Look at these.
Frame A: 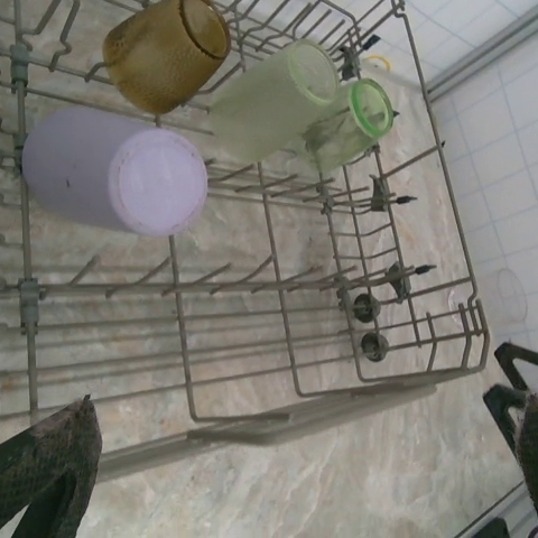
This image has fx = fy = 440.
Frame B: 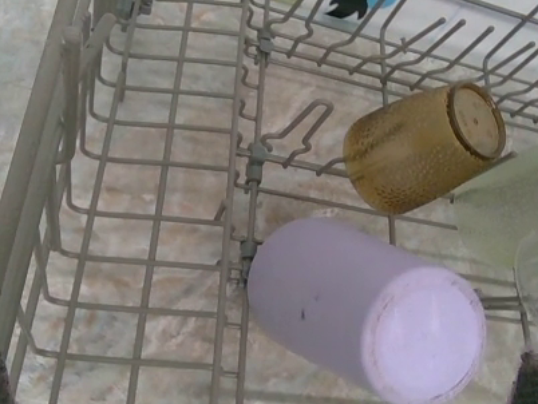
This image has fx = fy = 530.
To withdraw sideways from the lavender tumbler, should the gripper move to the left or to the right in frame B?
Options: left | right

left

